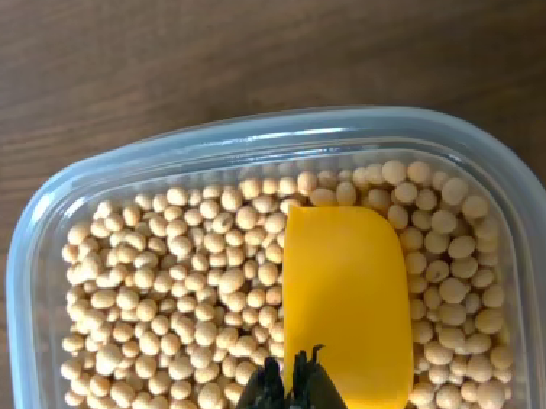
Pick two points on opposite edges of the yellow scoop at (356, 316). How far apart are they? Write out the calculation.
Real span ≈ 3.1 cm
Edges: (284, 318), (409, 316)
Span in pixels = √((409 - 284)² + (318 - 316)²) = 125 px
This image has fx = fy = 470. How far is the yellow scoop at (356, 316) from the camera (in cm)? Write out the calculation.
Distance from the camera = focal length · real span / span in pixels = 470 · 3.1 / 125 = 11.7 cm
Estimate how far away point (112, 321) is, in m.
0.150
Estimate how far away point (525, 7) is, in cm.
16.4
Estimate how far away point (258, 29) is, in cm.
19.6
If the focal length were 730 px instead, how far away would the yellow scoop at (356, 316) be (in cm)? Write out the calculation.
Distance from the camera = focal length · real span / span in pixels = 730 · 3.1 / 125 = 18.1 cm
